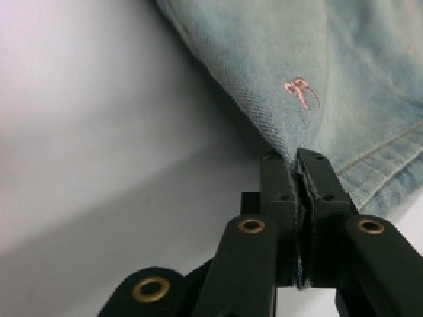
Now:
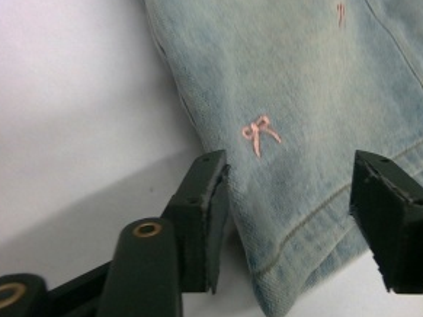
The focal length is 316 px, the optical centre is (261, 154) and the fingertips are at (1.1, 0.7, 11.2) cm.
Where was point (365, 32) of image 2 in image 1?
[340, 55]
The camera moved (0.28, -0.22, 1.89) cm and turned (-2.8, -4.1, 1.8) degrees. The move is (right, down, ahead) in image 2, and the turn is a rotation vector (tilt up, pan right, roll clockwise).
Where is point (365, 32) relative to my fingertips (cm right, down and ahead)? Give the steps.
In image 1: (340, 55)
Lens distortion: small
Without the rotation = (340, 55) rotated by (2.8, 4.1, -1.8) degrees = (363, 33)
Shift in x = 363 − 365 = -2 px, too small to triangulate
Depth ≈ 23.1 cm
Right of the camera = (x − centre x) × depth ÷ focal length = (365 − 261) × 23.1 ÷ 316 = 7.6 cm
Down from the camera = (y − centre y) × depth ÷ focal length = (32 − 154) × 23.1 ÷ 316 = -8.9 cm
Offset = (right, down, depth) − fingertips = (7.6, -8.9, 23.1) − (1.1, 0.7, 11.2) = (6.5, -9.6, 11.9) cm
Between the fingers? no
